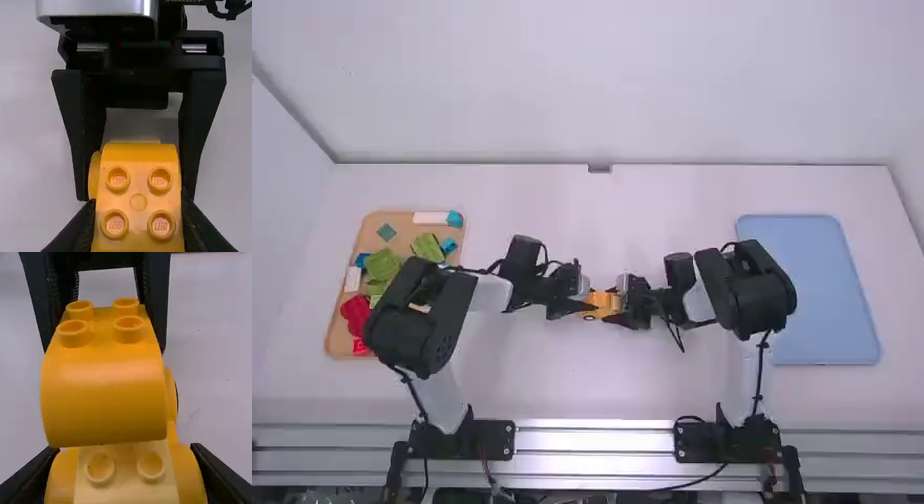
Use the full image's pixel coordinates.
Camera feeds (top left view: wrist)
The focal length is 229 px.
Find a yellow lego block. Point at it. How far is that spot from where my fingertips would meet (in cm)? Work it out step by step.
Where the fingertips would meet: pixel (138, 210), depth ≈ 9.5 cm
Yellow lego block: pixel (139, 241), depth ≈ 7.7 cm
Ahead = object depth − fingertip depth = 7.7 − 9.5 = -1.8 cm
Right of the fingertips ≈ 0.0 cm
Down from the fingertips ≈ 0.4 cm
Distance = √(ahead² + right² + down²) = √((-1.8)² + 0.0² + 0.4²) = 1.8 cm
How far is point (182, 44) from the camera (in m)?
0.14
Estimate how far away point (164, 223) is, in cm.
8.0
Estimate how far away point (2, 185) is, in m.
0.17
